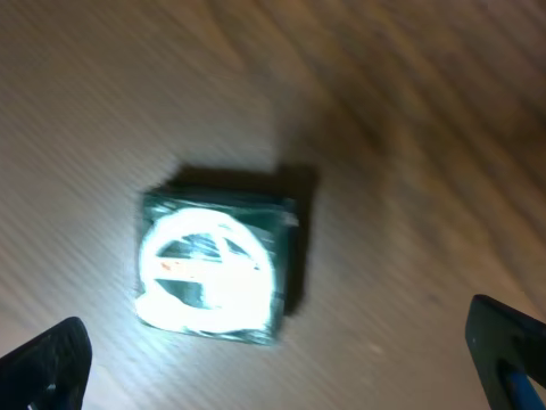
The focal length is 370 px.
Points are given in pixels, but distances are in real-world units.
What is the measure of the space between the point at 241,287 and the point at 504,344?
9.6cm

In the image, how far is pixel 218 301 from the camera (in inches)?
6.09

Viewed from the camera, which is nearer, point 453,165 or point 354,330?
point 453,165

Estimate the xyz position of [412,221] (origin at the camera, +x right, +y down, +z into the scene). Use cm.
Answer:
(6.0, 0.7, 15.9)

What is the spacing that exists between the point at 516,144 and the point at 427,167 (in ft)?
0.11

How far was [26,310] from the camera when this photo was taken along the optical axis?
0.21 m

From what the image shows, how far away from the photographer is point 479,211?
15.4 cm

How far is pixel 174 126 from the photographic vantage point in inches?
6.61

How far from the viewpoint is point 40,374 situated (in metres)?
0.07

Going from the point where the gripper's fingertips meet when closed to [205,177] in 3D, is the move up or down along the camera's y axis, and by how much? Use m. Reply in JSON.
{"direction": "up", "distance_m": 0.047}

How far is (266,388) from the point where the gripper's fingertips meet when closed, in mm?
113

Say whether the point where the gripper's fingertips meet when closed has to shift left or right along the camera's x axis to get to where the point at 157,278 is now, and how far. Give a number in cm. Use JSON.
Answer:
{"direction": "left", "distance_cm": 4.7}

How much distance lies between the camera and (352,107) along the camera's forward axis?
0.503 ft

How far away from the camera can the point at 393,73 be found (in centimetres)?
14.8

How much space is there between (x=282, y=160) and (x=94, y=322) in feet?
0.45

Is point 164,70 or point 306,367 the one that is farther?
point 306,367

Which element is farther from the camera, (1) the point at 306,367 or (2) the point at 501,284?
(1) the point at 306,367

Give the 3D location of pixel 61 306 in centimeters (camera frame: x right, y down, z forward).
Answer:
(-11.7, 5.7, 20.2)

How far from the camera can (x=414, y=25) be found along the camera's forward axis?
143mm

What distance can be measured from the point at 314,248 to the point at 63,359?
111 millimetres

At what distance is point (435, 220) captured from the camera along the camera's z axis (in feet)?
0.52

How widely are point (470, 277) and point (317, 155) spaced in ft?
0.28

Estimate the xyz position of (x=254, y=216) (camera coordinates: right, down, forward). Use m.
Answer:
(-0.008, 0.005, 0.148)

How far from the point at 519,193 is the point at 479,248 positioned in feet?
0.09

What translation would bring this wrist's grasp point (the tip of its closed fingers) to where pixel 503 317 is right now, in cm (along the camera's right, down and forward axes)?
(5.2, -1.0, -1.4)
